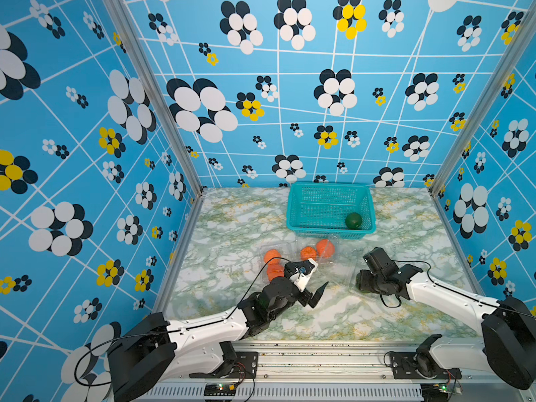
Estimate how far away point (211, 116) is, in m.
0.970
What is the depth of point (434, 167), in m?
1.166
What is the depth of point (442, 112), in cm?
95.4
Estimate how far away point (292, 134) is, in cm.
104.1
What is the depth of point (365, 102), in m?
0.934
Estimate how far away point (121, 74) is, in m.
0.748
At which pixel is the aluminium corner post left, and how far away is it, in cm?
(121, 14), 70.1 cm
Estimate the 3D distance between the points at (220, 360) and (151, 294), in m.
0.458
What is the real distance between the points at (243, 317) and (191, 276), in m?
0.459
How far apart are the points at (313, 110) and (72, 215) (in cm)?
80.4
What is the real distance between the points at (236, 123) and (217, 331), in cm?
77.7
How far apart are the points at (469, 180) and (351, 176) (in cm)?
49.0
